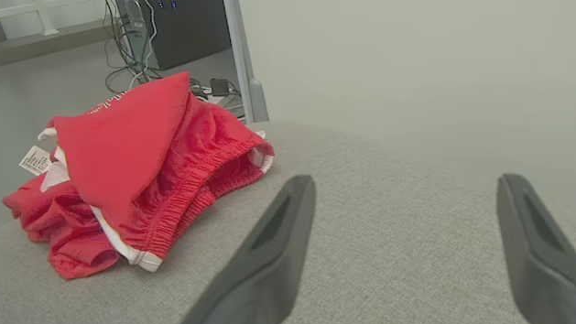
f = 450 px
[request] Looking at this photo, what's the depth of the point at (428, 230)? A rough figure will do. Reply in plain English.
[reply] That's 355 mm.
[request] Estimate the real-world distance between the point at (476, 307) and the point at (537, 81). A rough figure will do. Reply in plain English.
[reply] Close to 490 mm.
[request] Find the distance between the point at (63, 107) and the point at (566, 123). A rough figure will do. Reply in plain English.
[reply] 2385 mm
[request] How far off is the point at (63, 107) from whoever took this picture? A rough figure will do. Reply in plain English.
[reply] The camera is 2478 mm from the point at (63, 107).
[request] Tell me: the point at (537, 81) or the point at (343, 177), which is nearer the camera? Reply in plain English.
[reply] That's the point at (343, 177).
